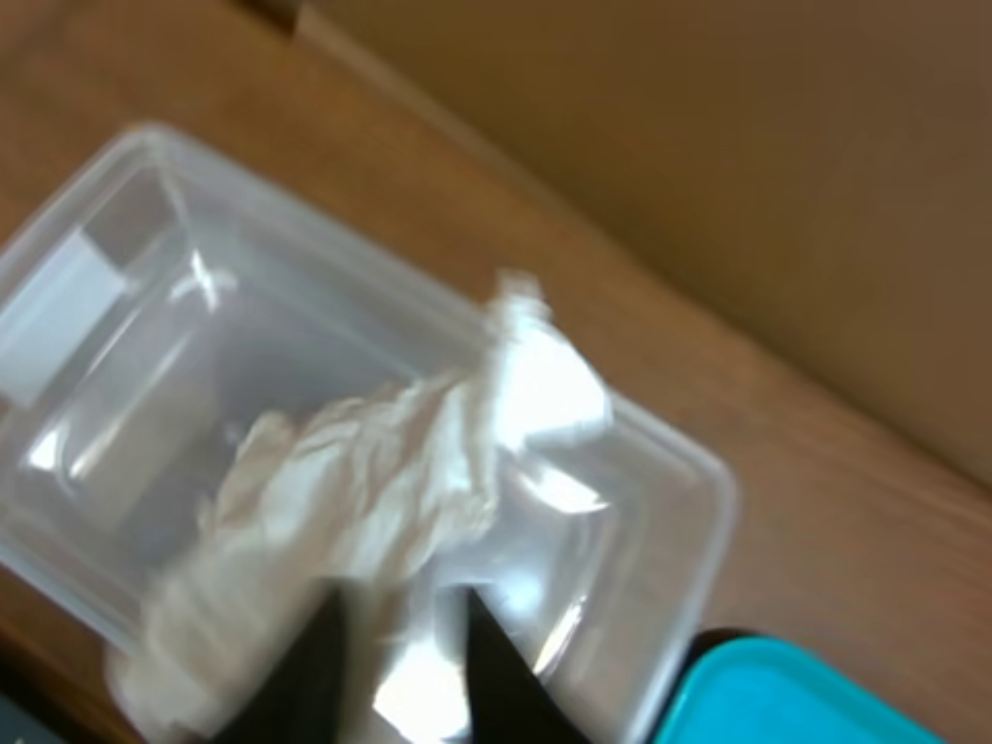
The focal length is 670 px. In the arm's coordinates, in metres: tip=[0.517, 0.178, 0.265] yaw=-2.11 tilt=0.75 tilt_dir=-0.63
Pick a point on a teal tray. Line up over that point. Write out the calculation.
Teal tray: at (761, 695)
Where the gripper would land: (359, 586)
Error right in the picture: about 0.214 m
Error up in the picture: about -0.054 m
Picture right, in the arm's axes = (cos(yaw), sin(yaw)) = (cos(-2.11), sin(-2.11)) = (-0.513, -0.858)
Picture up, in the arm's axes = (-sin(yaw), cos(yaw)) = (0.858, -0.513)
Move = error right * picture right + error up * picture up = 0.214 * (-0.513, -0.858) + (-0.054) * (0.858, -0.513) = (-0.156, -0.156) m
Target = tip + move = (0.517, 0.178) + (-0.156, -0.156) = (0.361, 0.022) m
Length of the move = sqrt((-0.156)^2 + (-0.156)^2) = 0.221 m
Lined up to begin with (within 0.02 m)? 0.221 >= 0.02, so no
